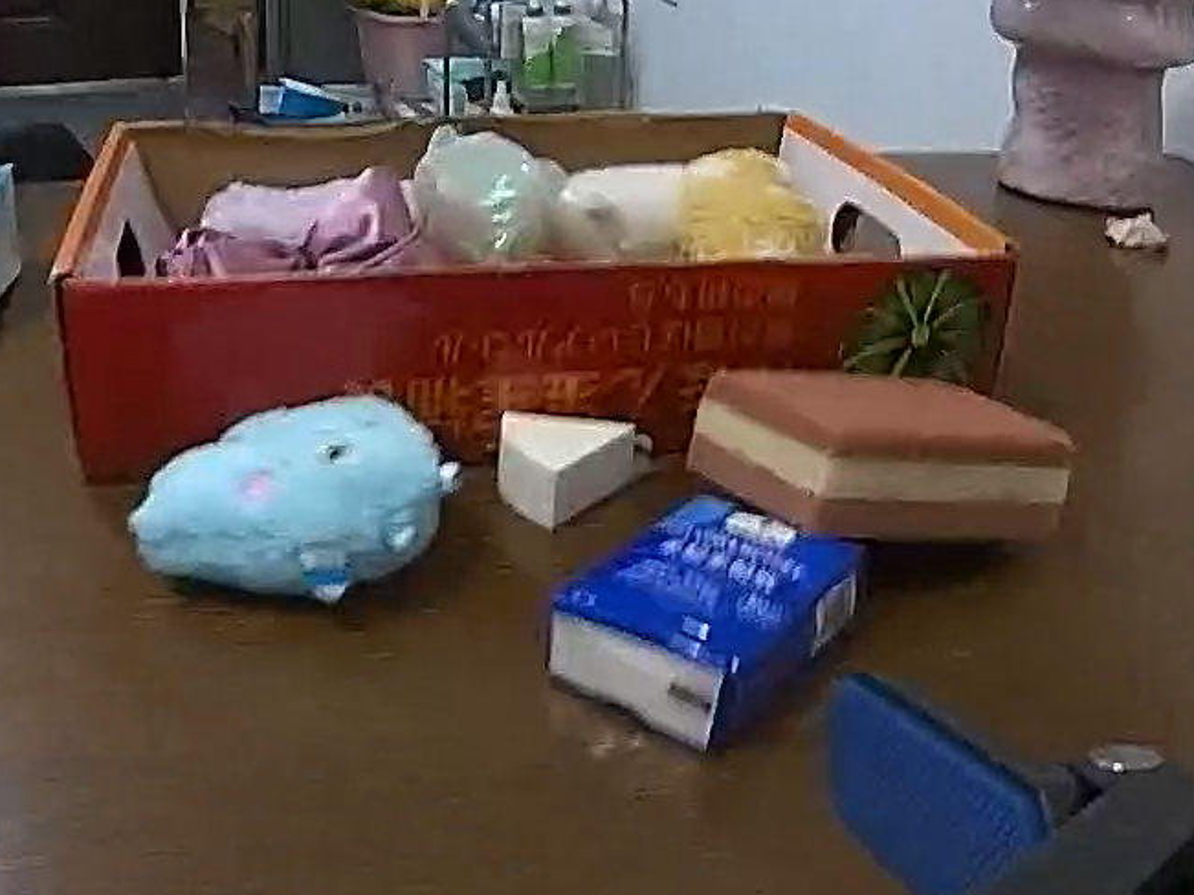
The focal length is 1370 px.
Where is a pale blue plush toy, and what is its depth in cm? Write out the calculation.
Position in the image: (288, 501)
Endpoints: (162, 575), (433, 439)
Apparent size = √((433 − 162)² + (575 − 439)²) = 303 px
True size ≈ 8.5 cm
Depth = focal length × true size ÷ apparent size = 1370 × 8.5 ÷ 303 = 38.4 cm
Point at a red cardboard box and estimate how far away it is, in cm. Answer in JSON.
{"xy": [532, 336], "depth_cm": 43.9}
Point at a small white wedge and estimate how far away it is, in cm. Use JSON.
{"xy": [567, 466], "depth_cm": 41.5}
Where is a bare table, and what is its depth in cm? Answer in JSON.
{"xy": [219, 769], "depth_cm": 31.0}
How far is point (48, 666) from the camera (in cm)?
34.7
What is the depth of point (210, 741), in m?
0.319
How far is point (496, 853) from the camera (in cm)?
28.3
